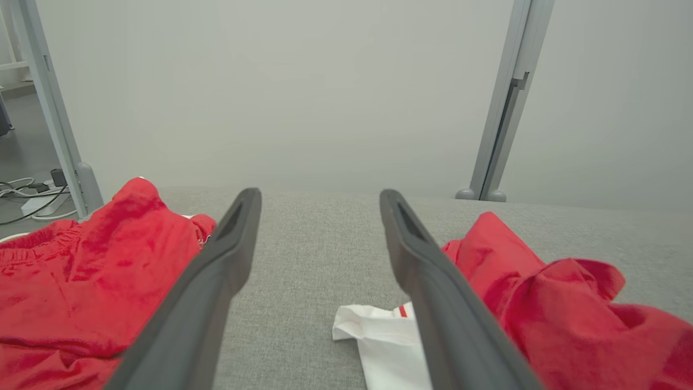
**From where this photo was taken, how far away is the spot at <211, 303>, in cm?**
7 cm.

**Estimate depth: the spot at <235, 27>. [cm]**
59 cm.

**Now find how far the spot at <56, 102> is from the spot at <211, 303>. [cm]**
96 cm.

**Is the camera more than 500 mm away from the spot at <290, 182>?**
Yep.

